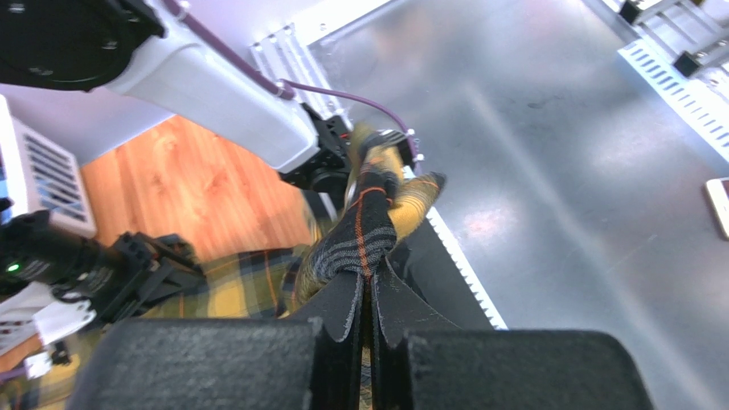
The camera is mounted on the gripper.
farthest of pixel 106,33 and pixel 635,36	pixel 635,36
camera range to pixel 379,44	0.592m
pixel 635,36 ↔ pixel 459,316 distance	0.461m
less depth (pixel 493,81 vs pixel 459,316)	pixel 459,316
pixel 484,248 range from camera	0.463m
